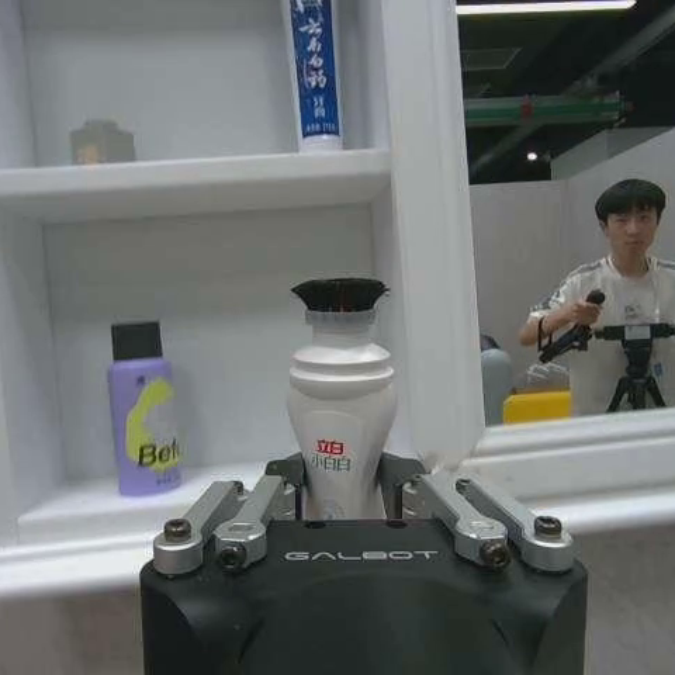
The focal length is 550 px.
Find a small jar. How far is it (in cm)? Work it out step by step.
Pixel: (103, 141)
Edges: (69, 142), (132, 142)
Size in pixels = 132 - 69 = 63 px
Real size ~ 4.4 cm
Depth = focal length * real size / size in pixels = 550 * 4.4 / 63 = 38.4 cm
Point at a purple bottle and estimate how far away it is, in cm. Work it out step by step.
Pixel: (145, 429)
Edges: (133, 324), (152, 493)
Size in pixels = sqrt((152 - 133)**2 + (493 - 324)**2) = 170 px
Real size ~ 11.7 cm
Depth = focal length * real size / size in pixels = 550 * 11.7 / 170 = 37.9 cm
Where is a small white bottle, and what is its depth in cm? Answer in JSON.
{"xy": [341, 408], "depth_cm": 20.6}
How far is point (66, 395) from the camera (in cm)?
44.0
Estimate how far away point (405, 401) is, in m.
0.369
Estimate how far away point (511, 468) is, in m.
0.357
